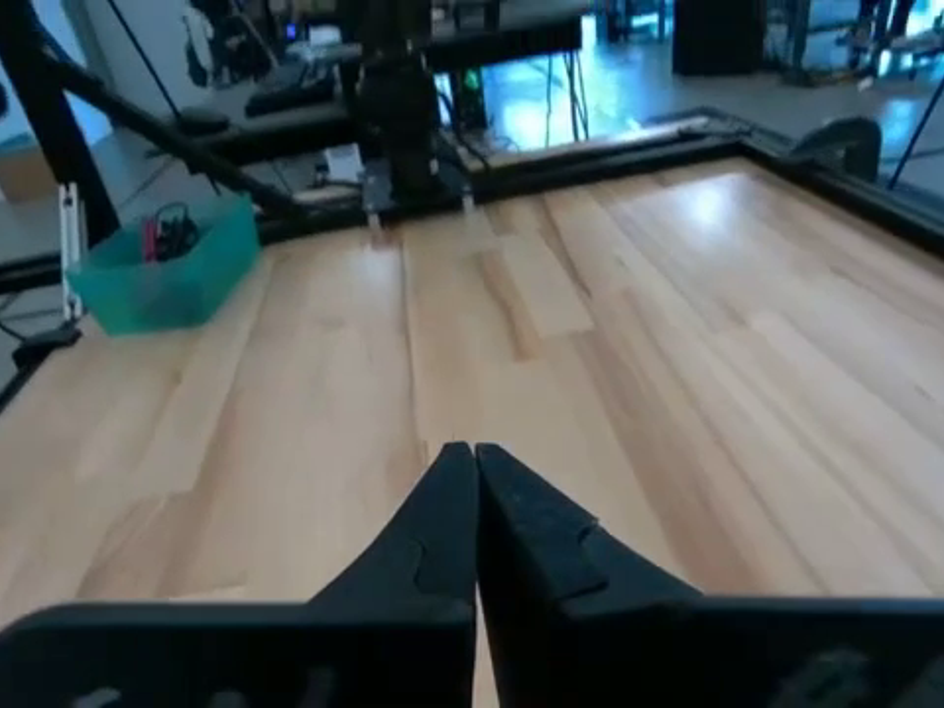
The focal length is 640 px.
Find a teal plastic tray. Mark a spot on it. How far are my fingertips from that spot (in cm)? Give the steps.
Where the fingertips would meet: at (477, 467), depth: about 10.9 cm
Teal plastic tray: at (142, 295), depth: about 56.6 cm
Ahead = object depth - fingertip depth = 56.6 - 10.9 = 45.7 cm
Right of the fingertips: about -25.4 cm
Down from the fingertips: about -7.5 cm
Distance = sqrt(ahead^2 + right^2 + down^2) = sqrt(45.7^2 + (-25.4)^2 + (-7.5)^2) = 52.8 cm
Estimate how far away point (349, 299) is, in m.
0.576
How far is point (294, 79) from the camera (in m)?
1.177
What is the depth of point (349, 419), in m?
0.420
